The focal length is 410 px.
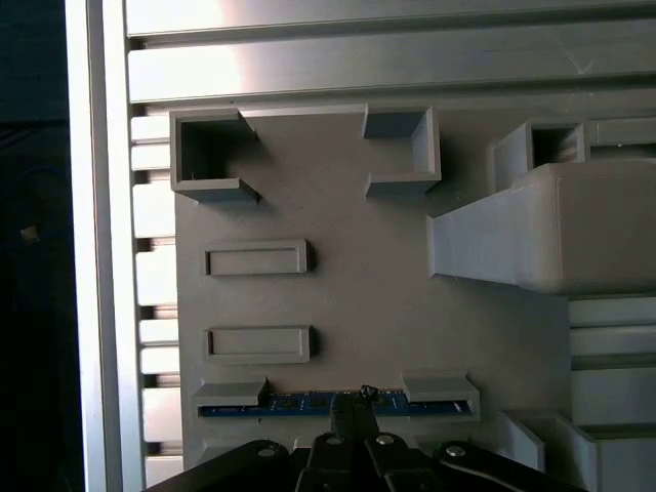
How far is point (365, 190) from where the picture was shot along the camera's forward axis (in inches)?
8.68

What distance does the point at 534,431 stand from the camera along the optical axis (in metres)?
0.21

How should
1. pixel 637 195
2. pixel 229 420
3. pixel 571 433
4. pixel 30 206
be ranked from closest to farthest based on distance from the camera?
1. pixel 637 195
2. pixel 571 433
3. pixel 229 420
4. pixel 30 206

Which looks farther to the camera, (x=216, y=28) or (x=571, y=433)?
(x=216, y=28)

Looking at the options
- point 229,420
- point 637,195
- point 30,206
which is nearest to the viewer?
point 637,195

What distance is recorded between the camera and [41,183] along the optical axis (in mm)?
1093

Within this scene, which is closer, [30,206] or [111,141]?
[111,141]

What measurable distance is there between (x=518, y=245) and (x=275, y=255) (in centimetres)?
14.0

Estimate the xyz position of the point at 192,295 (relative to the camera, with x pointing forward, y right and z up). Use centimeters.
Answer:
(22.8, -7.6, -2.5)

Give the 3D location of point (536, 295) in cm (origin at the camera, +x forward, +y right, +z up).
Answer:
(22.3, 11.6, -2.4)

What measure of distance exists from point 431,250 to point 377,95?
0.307ft

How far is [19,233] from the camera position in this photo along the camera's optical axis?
109.4cm

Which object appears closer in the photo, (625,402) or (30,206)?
(625,402)

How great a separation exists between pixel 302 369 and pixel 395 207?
0.10 m

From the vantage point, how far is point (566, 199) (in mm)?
85

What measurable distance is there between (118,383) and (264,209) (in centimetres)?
13.4

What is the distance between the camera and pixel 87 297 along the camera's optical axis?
0.24 metres

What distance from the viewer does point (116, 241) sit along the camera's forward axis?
23.7 centimetres

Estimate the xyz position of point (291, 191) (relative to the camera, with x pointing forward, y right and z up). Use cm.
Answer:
(22.6, -1.9, 3.4)

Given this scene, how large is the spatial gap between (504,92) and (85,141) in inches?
9.66

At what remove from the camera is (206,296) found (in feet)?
0.75

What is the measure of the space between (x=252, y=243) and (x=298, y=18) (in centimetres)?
13.4

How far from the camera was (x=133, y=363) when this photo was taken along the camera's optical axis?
0.23 meters
